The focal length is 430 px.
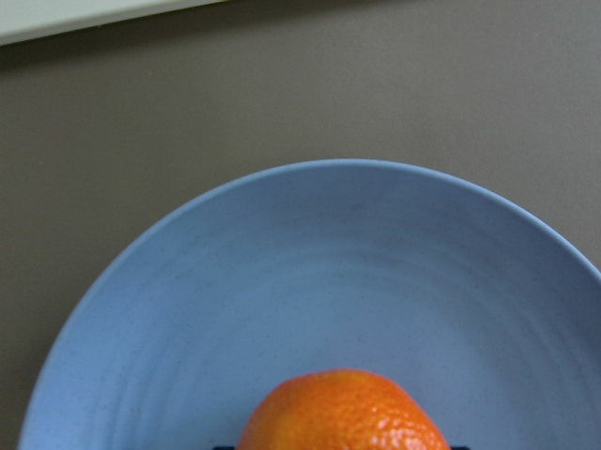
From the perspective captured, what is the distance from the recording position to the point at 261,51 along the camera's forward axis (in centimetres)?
19.8

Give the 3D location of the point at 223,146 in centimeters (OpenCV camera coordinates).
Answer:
(-3.4, -3.4, 19.2)

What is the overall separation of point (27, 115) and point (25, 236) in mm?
55

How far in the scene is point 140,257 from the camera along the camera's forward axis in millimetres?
161

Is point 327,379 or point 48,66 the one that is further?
point 48,66

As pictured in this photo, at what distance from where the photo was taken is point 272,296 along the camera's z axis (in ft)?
0.593

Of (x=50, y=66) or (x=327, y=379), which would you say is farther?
(x=50, y=66)

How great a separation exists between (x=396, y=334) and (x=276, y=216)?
0.225 ft

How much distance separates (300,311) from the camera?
18.0cm

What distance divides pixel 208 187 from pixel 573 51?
0.176 meters

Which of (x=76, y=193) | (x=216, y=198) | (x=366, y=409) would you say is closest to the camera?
(x=366, y=409)

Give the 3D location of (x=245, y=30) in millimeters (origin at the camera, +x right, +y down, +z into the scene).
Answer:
(-26, -89, 200)

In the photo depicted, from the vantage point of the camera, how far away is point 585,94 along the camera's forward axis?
19.3 cm

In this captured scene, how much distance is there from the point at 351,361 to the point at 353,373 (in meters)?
0.041

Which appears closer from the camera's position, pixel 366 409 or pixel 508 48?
pixel 366 409

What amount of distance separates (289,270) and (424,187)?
0.210ft

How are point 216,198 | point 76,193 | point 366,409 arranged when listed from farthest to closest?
point 76,193 > point 216,198 > point 366,409

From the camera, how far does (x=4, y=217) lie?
0.189 m

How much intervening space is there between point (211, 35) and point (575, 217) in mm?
180

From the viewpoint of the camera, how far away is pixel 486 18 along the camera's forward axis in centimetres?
19.9

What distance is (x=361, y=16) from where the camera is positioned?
200mm

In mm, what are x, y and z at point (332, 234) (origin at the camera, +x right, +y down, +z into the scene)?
(13, 5, 178)

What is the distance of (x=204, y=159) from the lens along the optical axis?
192mm
